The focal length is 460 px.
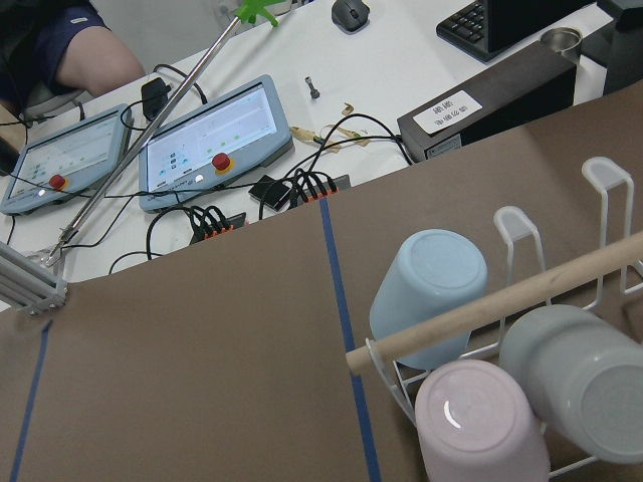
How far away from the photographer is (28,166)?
3.419 feet

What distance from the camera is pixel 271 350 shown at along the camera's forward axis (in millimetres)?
482

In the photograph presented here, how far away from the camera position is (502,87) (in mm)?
622

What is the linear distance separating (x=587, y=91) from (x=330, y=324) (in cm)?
50.2

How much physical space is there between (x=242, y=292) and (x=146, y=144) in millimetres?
525

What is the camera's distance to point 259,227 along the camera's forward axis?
58.3cm

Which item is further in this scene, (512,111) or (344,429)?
(512,111)

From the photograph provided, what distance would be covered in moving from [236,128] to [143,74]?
1.855 ft

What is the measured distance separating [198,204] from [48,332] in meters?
0.306

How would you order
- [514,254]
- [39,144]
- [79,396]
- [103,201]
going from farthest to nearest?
[39,144] → [103,201] → [79,396] → [514,254]

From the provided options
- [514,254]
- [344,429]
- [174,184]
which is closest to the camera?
[344,429]

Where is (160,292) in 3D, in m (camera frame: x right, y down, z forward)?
(-0.203, 0.067, 0.580)

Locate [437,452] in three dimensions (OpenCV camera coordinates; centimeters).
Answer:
(5.7, 10.6, 23.2)

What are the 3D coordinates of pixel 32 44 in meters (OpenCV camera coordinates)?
(-0.805, -0.541, 1.282)

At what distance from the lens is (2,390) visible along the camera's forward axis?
1.907 feet

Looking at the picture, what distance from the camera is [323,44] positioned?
953mm

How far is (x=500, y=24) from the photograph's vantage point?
539mm

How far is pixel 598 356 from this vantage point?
0.226 m

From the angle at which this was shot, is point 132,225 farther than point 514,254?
Yes

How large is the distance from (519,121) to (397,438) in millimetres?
454

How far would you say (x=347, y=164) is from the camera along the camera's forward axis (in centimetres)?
74.0

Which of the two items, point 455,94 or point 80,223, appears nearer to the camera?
point 455,94

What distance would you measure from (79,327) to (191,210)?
0.680ft
